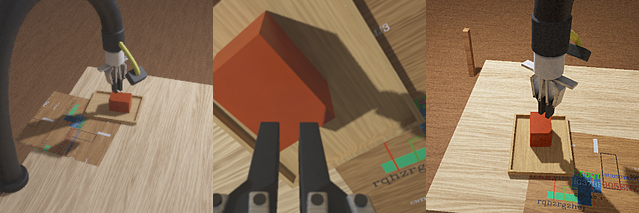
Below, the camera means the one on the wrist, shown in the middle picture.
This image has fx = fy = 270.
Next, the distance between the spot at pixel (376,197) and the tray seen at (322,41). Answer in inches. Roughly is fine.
8 inches.

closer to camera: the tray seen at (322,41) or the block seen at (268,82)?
The block.

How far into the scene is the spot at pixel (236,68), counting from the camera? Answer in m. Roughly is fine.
0.15 metres.

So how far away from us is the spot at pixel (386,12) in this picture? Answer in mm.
188 millimetres.

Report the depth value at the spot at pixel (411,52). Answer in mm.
207 millimetres.

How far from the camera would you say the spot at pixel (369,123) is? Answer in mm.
239 millimetres.

